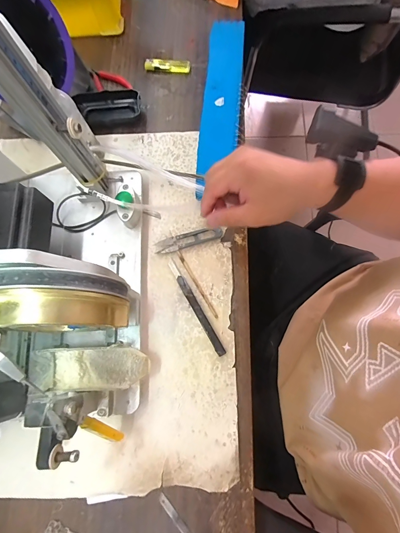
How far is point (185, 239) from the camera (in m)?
0.419
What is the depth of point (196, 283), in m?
0.406
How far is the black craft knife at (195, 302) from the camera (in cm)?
40.0
